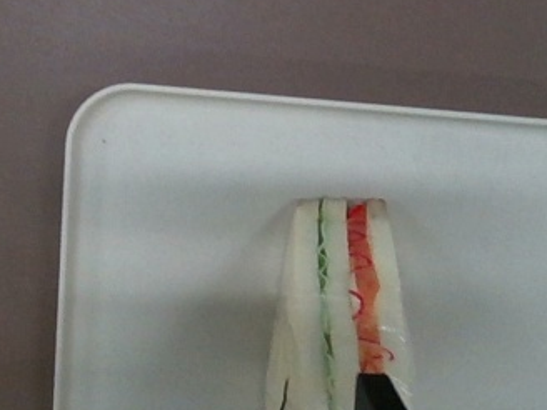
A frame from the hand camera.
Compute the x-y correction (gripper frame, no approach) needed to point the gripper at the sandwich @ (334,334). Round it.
Go 6 centimetres to the right and 4 centimetres down.

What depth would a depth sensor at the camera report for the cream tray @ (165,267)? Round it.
About 35 centimetres.

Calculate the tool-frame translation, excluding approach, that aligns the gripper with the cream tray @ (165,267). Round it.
1 centimetre to the left / 3 centimetres down.

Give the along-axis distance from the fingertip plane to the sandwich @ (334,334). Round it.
About 12 centimetres.

